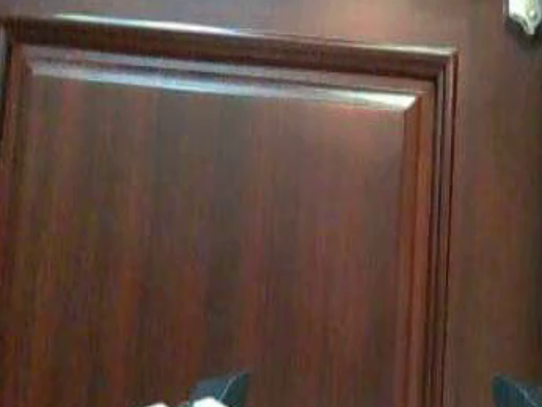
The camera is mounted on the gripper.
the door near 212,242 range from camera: 0.495m
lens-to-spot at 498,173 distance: 0.464m
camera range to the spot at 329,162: 0.489m
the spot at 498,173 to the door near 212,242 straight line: 0.277m
